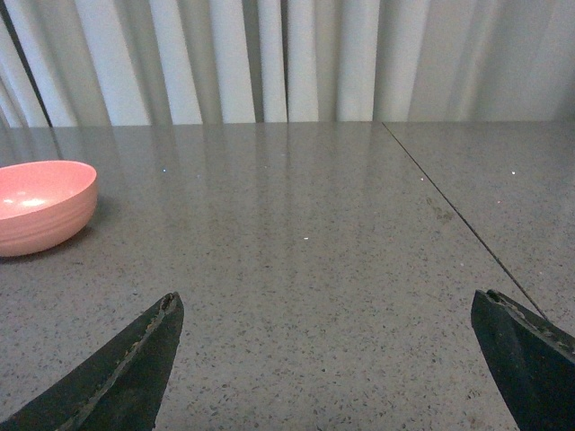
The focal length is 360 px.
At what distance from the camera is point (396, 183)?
0.459m

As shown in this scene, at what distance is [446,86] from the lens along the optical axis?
70.8 cm

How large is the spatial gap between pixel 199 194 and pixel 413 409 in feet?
1.073

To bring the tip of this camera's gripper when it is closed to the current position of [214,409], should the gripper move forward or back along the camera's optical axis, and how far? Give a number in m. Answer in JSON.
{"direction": "forward", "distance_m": 0.096}

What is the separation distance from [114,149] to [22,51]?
27.4cm

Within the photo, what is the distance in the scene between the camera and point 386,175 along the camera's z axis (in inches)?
18.87

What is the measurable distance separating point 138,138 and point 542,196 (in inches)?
24.01

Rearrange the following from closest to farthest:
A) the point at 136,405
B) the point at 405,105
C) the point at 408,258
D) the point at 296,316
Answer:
the point at 136,405
the point at 296,316
the point at 408,258
the point at 405,105

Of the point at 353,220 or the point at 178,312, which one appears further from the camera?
the point at 353,220

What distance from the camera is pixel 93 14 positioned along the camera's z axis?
1.987 feet

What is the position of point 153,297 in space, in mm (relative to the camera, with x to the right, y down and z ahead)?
(-104, 60, 275)

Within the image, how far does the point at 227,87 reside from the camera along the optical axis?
2.218 feet

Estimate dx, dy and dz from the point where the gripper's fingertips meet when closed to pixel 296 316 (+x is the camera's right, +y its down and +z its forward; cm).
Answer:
(-0.2, 4.7, 15.6)

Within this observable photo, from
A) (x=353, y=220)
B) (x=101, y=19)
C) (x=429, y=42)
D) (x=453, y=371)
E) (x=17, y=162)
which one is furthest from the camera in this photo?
(x=429, y=42)

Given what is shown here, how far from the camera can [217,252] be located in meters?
0.327

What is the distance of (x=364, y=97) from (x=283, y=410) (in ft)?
2.054

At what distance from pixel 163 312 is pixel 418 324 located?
20.7 cm

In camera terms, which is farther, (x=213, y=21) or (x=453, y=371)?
(x=213, y=21)

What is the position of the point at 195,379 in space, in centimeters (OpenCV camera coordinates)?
(-5.5, 9.5, 21.3)

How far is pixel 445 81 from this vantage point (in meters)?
0.702

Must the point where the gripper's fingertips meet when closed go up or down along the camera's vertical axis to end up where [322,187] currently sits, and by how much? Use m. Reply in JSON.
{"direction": "up", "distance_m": 0.063}

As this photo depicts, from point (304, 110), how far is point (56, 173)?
453mm

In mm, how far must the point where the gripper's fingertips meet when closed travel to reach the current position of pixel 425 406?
143

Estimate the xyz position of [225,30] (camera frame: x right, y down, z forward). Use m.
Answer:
(-0.110, -0.332, 0.621)

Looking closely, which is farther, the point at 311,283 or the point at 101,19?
the point at 101,19

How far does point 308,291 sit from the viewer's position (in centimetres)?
28.0

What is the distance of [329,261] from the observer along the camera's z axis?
1.027 ft
